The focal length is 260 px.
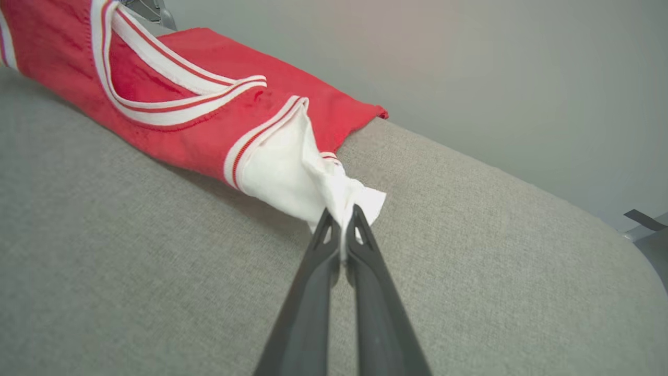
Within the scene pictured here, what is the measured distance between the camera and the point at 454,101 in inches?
17.75

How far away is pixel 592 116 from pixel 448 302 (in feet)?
1.280

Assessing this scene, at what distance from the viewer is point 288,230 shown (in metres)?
0.206

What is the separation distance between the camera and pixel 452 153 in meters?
0.332

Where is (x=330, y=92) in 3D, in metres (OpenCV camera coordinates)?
(-0.004, -0.119, 0.327)

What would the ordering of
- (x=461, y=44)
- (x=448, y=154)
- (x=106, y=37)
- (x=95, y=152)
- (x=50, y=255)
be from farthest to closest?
1. (x=461, y=44)
2. (x=448, y=154)
3. (x=95, y=152)
4. (x=106, y=37)
5. (x=50, y=255)

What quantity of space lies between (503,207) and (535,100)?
0.763ft

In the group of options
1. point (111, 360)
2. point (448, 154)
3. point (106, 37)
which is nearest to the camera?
point (111, 360)

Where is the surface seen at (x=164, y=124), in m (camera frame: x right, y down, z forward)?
(-0.133, -0.049, 0.201)

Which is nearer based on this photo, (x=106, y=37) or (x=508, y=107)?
(x=106, y=37)

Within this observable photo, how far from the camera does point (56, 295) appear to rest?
15.5 centimetres

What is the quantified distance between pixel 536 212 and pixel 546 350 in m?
0.148

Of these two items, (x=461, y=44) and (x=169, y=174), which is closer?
(x=169, y=174)

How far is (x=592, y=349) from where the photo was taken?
194mm

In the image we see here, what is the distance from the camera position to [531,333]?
0.630 ft

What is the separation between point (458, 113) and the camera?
0.462m

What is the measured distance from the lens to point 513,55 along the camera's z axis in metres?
0.364

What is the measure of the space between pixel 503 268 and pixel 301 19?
52.4 centimetres

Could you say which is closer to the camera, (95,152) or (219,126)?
(219,126)

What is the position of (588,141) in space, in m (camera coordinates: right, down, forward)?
(0.400, -0.070, 0.386)

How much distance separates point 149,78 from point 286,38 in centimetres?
39.3

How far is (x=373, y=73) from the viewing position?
0.494 m

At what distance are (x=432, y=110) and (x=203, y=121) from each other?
0.416 metres
